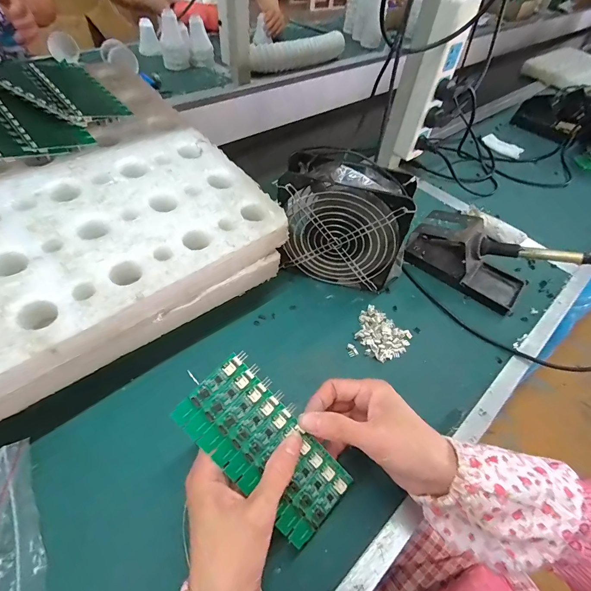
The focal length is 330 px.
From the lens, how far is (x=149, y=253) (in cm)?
30.1

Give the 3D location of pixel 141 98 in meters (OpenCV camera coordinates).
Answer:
(-0.201, -0.257, 0.432)

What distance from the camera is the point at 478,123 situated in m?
0.87

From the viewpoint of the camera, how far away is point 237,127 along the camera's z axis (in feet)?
2.23

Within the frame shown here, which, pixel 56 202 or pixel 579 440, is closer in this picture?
pixel 56 202

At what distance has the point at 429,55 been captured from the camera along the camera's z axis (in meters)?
0.49

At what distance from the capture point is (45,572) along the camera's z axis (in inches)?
9.71

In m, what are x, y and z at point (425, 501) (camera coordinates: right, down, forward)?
(0.102, 0.160, 0.258)

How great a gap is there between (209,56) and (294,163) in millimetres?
780

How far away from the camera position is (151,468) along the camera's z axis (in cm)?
32.0

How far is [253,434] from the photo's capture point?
0.25 metres

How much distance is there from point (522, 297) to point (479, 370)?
0.15m

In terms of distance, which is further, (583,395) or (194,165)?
(583,395)

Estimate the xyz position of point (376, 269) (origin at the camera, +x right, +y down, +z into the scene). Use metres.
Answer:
(0.101, -0.032, 0.413)

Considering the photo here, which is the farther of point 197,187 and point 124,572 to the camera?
point 197,187

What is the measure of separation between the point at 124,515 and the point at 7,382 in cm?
15.2

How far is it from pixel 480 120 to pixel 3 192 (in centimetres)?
101.0

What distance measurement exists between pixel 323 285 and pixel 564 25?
1961 millimetres

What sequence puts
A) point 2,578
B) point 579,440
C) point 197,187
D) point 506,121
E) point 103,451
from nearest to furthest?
point 2,578, point 103,451, point 197,187, point 506,121, point 579,440

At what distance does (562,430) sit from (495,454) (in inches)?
53.55

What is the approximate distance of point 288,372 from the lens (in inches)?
14.45

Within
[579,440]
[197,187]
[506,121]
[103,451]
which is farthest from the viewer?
[579,440]

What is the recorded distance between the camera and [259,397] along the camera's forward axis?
252mm
